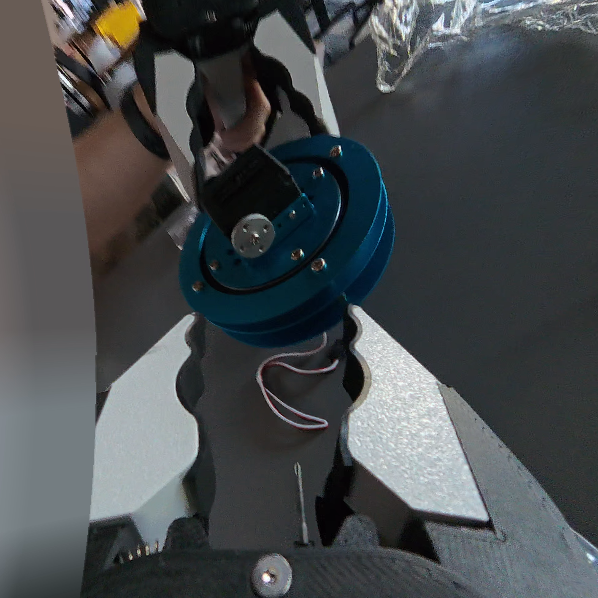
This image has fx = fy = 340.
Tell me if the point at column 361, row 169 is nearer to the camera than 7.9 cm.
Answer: No
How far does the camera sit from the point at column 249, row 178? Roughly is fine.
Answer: Around 16 cm
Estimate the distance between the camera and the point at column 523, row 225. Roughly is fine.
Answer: Around 21 cm
